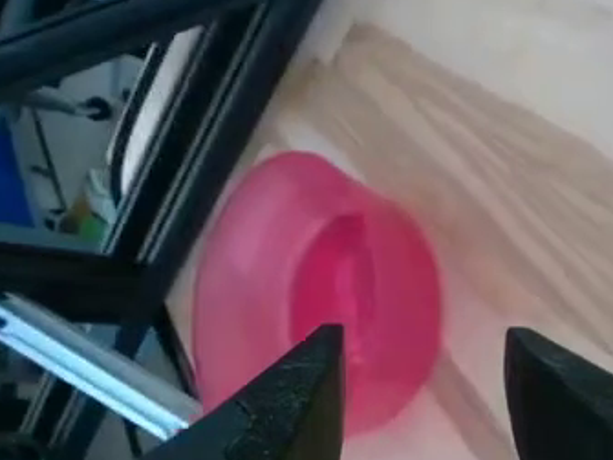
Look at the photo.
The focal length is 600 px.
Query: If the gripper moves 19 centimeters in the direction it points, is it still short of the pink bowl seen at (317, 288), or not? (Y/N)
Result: N
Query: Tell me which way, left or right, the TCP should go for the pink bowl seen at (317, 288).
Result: left
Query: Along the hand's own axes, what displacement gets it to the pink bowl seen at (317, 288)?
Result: left: 3.5 centimeters; down: 5.1 centimeters; forward: 14.1 centimeters
